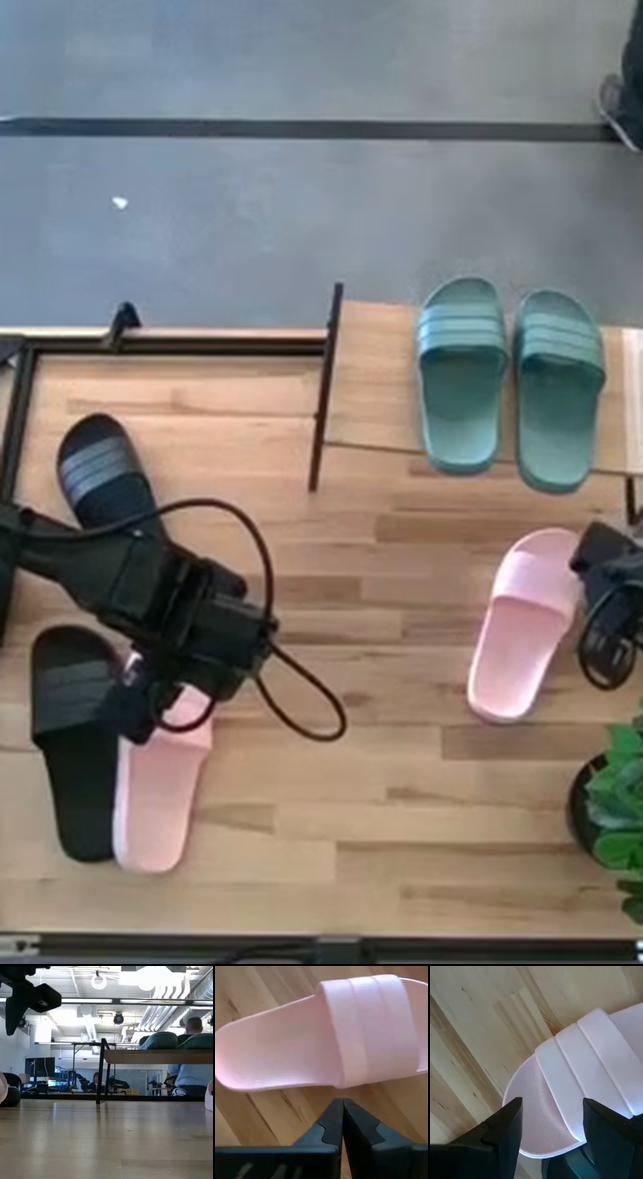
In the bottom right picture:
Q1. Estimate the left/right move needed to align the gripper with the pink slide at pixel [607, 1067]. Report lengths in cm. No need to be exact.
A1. Best guess: 4 cm to the right.

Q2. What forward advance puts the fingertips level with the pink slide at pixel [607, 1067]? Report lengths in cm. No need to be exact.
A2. 4 cm along the approach axis.

